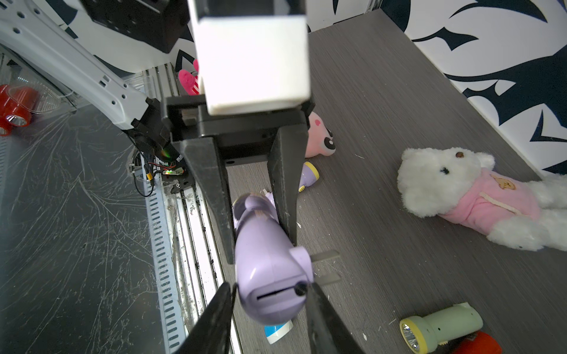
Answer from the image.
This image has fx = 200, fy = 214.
1. Relative to the hand, does the pink dress fall on the left or right?
For the pink dress, it's right.
2. Still short of the pink dress after the jaws advance 37 cm straight ahead? Write 1 for yes and 0 for no.
0
